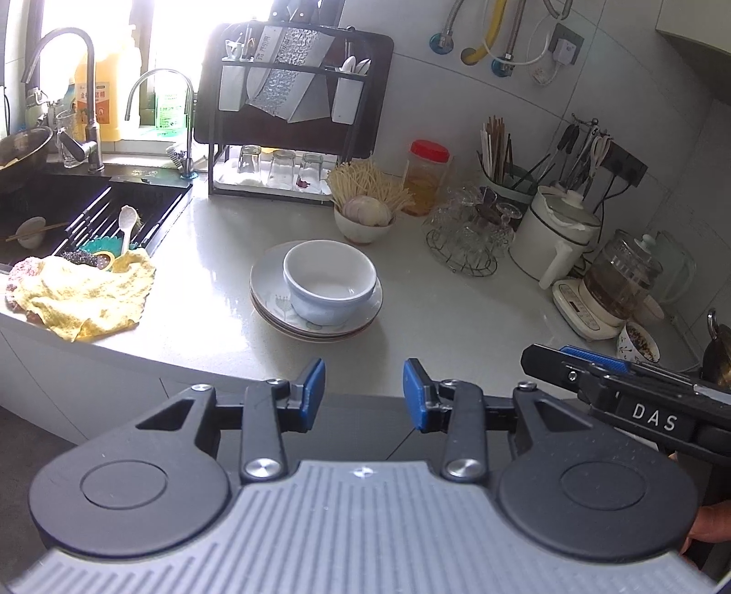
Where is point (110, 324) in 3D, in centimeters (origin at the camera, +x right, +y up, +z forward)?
(-34.7, -5.1, 37.2)

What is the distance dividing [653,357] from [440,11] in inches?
35.94

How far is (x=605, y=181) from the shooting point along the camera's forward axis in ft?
2.789

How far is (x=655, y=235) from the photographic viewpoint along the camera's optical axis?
37.39 inches

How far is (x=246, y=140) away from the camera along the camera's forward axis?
67.3cm

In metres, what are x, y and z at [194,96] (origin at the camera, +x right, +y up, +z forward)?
(-0.371, 0.415, 0.595)

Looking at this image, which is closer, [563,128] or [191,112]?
[191,112]

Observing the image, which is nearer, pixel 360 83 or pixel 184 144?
pixel 360 83

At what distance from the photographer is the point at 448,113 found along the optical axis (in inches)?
29.15

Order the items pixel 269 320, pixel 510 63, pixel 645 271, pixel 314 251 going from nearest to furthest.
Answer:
pixel 269 320 < pixel 314 251 < pixel 645 271 < pixel 510 63

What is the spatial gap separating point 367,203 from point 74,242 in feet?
2.061

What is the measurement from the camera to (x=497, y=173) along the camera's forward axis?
76.0cm

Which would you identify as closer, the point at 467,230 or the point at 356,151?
the point at 467,230

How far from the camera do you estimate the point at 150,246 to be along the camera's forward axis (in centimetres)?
51.3

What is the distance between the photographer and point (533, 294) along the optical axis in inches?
27.32

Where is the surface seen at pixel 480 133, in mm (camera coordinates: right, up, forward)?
(290, 390, 771)

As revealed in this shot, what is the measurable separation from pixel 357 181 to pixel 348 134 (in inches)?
4.40

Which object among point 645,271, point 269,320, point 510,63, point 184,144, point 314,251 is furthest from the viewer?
point 184,144

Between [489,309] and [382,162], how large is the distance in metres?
0.453

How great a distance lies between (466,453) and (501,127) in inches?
32.45

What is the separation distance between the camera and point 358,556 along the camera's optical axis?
1.52 inches

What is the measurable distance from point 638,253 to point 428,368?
517 millimetres

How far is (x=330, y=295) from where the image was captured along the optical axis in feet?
1.654
